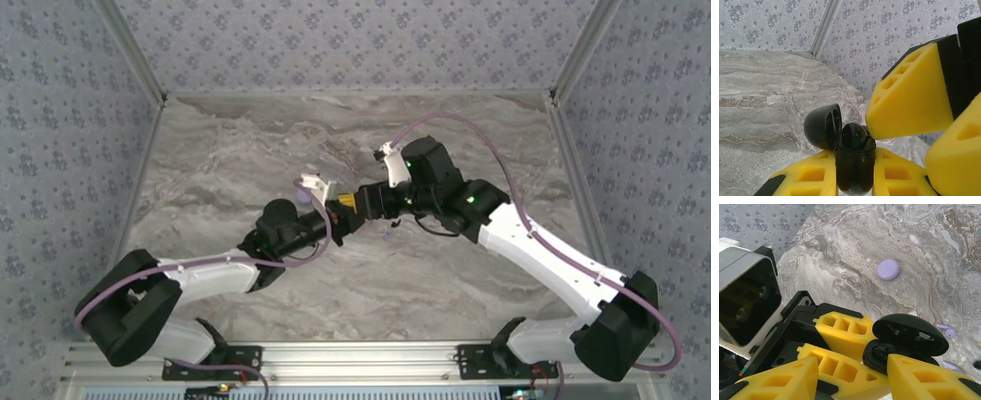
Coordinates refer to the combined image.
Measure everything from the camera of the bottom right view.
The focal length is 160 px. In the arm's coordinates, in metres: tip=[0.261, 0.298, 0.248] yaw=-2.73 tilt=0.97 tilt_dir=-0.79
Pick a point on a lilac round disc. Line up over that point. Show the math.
Lilac round disc: at (888, 269)
Spot straight below the gripper: (860, 363)
Gap right in the image ≈ -0.013 m, after correcting for the viewing angle (in raw pixels, the point is right of the landing spot)
Gap up in the image ≈ 0.202 m
Image right, in the arm's axes = (cos(yaw), sin(yaw)) = (cos(-2.73), sin(-2.73)) = (-0.916, -0.400)
Image up, in the arm's axes = (-sin(yaw), cos(yaw)) = (0.400, -0.916)
Move = gap right × image right + gap up × image up = -0.013 × (-0.916, -0.400) + 0.202 × (0.400, -0.916) = (0.093, -0.180) m
Target = tip + move = (0.261, 0.298) + (0.093, -0.180) = (0.354, 0.118) m
Length of the move = √(0.093² + (-0.180)²) = 0.203 m
Lined up already (within 0.02 m)? 0.203 ≥ 0.02, so no
